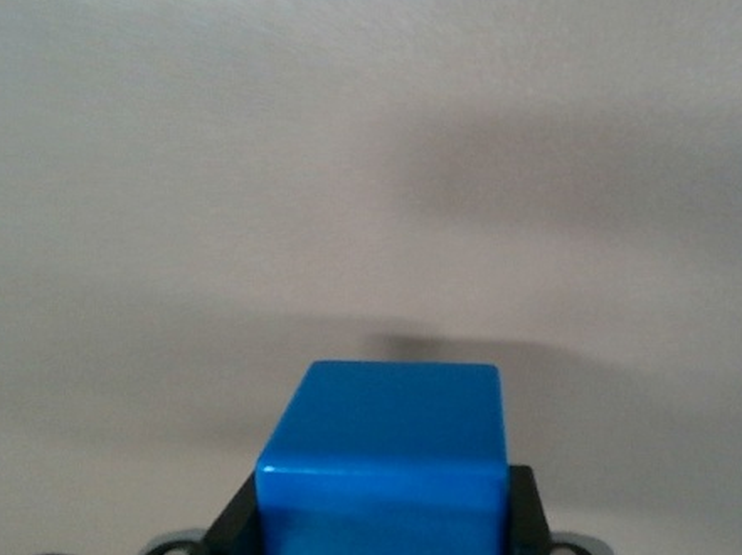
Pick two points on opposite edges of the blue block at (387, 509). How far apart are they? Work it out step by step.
Physical size ≈ 4.8 cm
Opposite edges: (259, 507), (504, 512)
Size in pixels = √((504 - 259)² + (512 - 507)²) = 245 px
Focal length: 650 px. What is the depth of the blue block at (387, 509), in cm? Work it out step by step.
Depth = focal length · physical size / size in pixels = 650 · 4.8 / 245 = 12.7 cm
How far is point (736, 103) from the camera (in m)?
0.170
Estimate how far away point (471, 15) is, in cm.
17.0
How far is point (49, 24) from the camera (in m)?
0.180
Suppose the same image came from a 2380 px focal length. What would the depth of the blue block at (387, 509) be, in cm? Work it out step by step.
Depth = focal length · physical size / size in pixels = 2380 · 4.8 / 245 = 46.6 cm
